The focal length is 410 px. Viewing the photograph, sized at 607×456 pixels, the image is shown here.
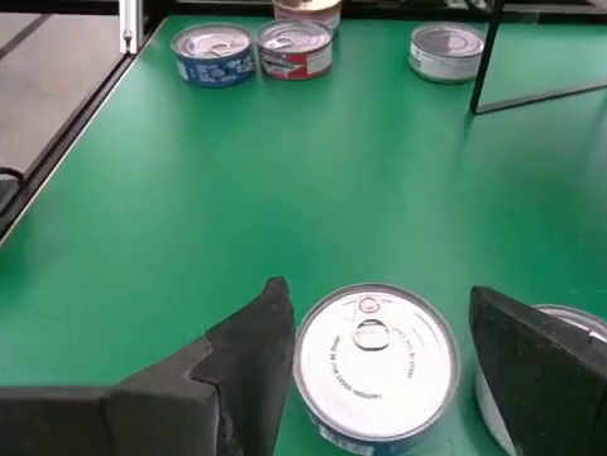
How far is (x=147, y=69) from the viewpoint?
0.51 metres

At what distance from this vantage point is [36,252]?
318 mm

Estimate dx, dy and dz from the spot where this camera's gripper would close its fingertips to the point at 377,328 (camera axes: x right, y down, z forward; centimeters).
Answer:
(1.9, 3.6, 11.6)

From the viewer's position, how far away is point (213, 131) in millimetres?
411

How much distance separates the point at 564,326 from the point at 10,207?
397 millimetres

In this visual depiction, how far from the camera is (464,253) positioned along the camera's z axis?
0.29m

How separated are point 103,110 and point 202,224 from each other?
0.21 metres

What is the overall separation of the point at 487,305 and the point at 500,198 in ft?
0.88

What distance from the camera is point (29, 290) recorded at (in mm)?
295

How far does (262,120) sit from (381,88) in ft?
0.46

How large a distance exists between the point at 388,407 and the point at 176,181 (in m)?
0.26

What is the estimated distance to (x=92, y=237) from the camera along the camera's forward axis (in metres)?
0.32

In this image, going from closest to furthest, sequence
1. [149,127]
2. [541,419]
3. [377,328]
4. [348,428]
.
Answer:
[541,419]
[348,428]
[377,328]
[149,127]

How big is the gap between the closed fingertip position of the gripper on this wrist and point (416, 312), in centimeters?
12.9

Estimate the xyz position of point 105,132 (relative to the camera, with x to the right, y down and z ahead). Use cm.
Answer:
(-19.1, -9.3, 42.1)

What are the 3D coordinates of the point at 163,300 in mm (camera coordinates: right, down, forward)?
(-91, 48, 281)

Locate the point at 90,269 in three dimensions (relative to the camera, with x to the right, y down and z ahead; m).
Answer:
(-0.148, 0.029, 0.303)

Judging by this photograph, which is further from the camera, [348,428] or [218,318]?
[218,318]

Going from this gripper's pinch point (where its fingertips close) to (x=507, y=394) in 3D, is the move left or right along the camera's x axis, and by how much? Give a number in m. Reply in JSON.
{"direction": "right", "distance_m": 0.020}

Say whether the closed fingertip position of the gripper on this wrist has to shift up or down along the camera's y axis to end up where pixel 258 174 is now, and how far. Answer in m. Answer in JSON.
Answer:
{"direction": "up", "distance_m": 0.066}

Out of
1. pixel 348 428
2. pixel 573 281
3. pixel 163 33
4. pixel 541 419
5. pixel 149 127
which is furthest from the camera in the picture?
pixel 163 33

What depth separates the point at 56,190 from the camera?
0.36 meters

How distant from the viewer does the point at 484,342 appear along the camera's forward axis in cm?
9.0

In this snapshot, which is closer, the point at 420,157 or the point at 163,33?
the point at 420,157

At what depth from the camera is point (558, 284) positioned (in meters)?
0.27

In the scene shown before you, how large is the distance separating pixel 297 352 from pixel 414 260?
0.12m

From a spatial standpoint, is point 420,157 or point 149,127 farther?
point 149,127
